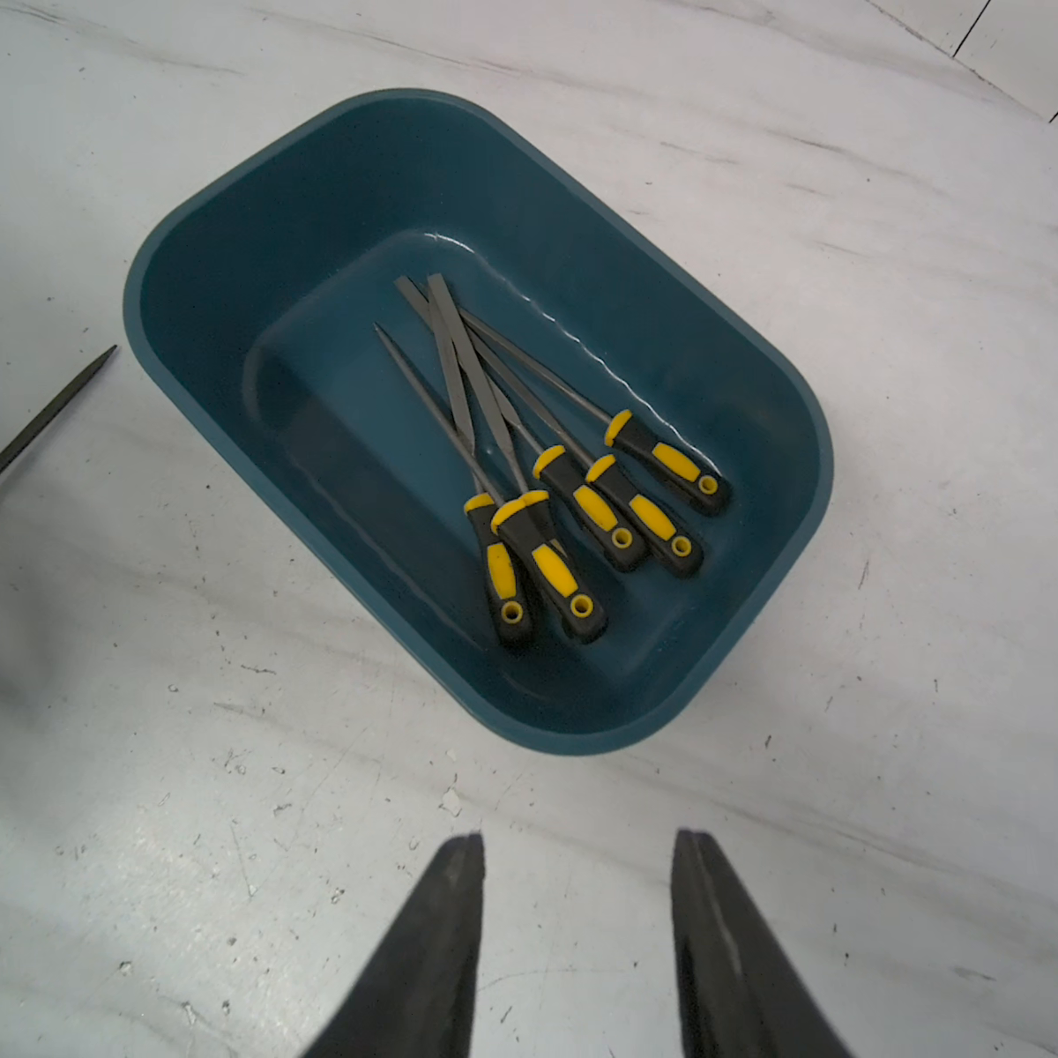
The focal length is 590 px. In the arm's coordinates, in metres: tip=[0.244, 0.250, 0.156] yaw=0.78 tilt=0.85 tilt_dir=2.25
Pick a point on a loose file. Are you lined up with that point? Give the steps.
Loose file: at (3, 461)
Going straight down, the gripper lands at: (545, 821)
Gap right in the picture ≈ -0.231 m
Gap up in the picture ≈ 0.128 m
Picture right, in the arm's axes = (cos(yaw), sin(yaw)) = (cos(0.78), sin(0.78)) = (0.711, 0.703)
Picture up, in the arm's axes = (-sin(yaw), cos(yaw)) = (-0.703, 0.711)
Move = gap right × picture right + gap up × picture up = -0.231 × (0.711, 0.703) + 0.128 × (-0.703, 0.711) = (-0.254, -0.071) m
Target = tip + move = (0.244, 0.250) + (-0.254, -0.071) = (-0.010, 0.179) m
Distance to move = √((-0.254)² + (-0.071)²) = 0.264 m
Lined up (within 0.02 m)? 0.264 ≥ 0.02, so no
